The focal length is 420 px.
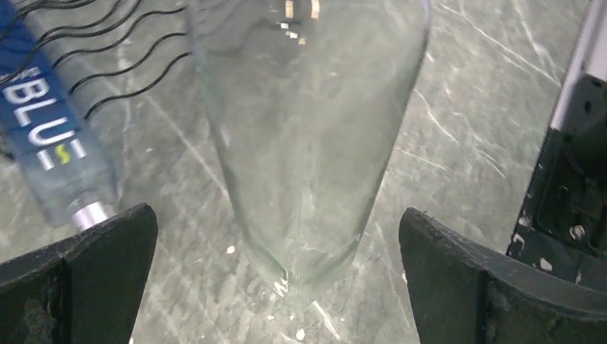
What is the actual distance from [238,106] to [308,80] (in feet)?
0.236

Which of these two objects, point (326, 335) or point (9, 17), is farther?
point (9, 17)

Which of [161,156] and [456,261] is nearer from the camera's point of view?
[456,261]

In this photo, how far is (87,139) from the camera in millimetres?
333

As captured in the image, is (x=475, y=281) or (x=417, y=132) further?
(x=417, y=132)

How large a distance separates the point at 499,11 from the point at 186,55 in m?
0.377

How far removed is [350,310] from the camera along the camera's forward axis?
0.362 meters

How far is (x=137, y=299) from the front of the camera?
0.133m

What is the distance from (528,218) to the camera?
1.323 feet

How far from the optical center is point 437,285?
11.3 centimetres

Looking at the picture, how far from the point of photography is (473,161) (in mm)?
424

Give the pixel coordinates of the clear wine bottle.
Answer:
[309,105]

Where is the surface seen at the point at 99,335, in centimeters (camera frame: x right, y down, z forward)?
(-5.3, 4.2, 10.7)

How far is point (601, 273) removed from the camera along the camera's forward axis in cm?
38.3

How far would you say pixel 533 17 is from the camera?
505 mm

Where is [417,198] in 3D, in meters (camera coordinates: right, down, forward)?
(0.110, 0.025, 0.406)

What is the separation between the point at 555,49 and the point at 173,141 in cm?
44.5

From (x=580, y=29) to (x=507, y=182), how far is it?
241mm
